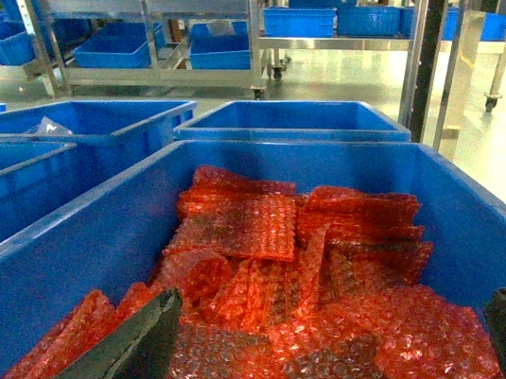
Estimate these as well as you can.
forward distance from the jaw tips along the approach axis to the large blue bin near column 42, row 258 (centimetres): 12
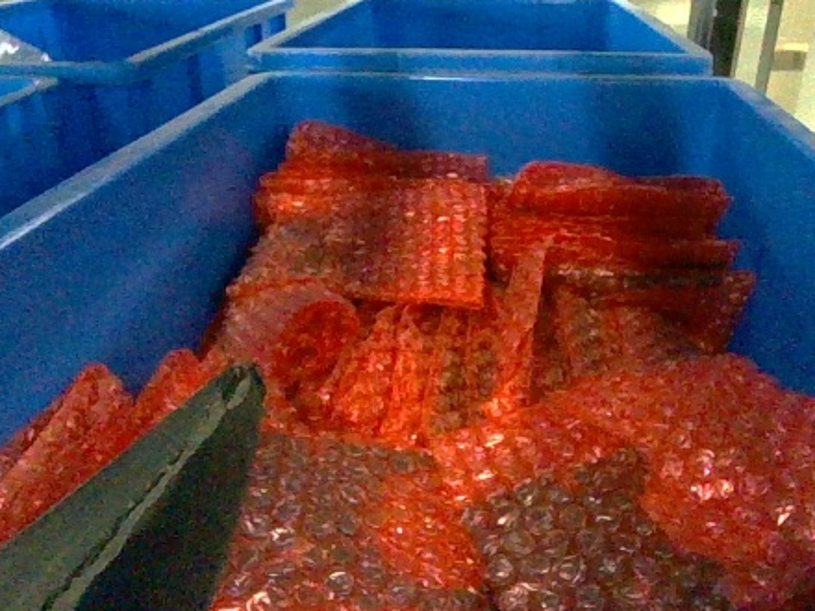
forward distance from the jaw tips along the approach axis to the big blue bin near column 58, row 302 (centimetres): 15
